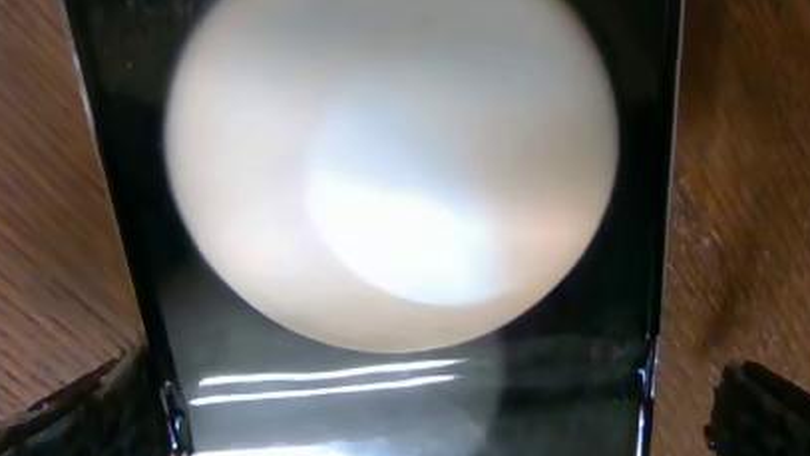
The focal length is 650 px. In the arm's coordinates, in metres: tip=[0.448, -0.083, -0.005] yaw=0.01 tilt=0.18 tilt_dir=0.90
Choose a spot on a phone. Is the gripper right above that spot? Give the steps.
Phone: pixel (434, 453)
Going straight down, the gripper lands at: (448, 389)
Gap right in the picture: about -0.002 m
Gap up in the picture: about -0.012 m
Picture right, in the arm's axes = (cos(yaw), sin(yaw)) = (cos(0.01), sin(0.01)) = (1.000, 0.010)
Picture up, in the arm's axes = (-sin(yaw), cos(yaw)) = (-0.010, 1.000)
Move = gap right * picture right + gap up * picture up = -0.002 * (1.000, 0.010) + (-0.012) * (-0.010, 1.000) = (-0.002, -0.012) m
New position = tip + move = (0.448, -0.083) + (-0.002, -0.012) = (0.446, -0.095) m
Distance to move = sqrt((-0.002)^2 + (-0.012)^2) = 0.012 m
Lined up (within 0.02 m)? 0.012 < 0.02, so yes
